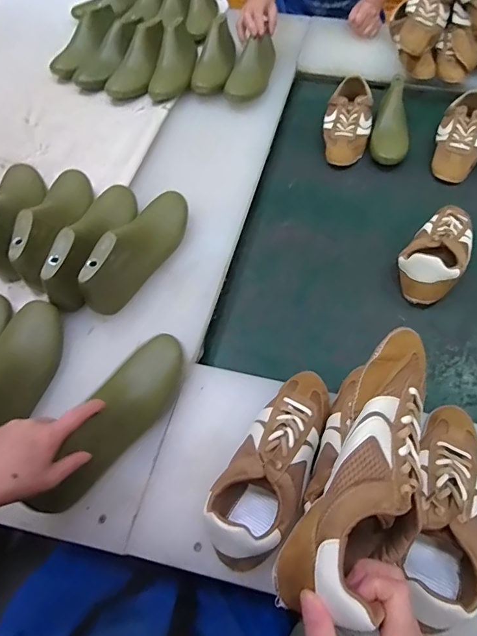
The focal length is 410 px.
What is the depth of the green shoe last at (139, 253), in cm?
63.6
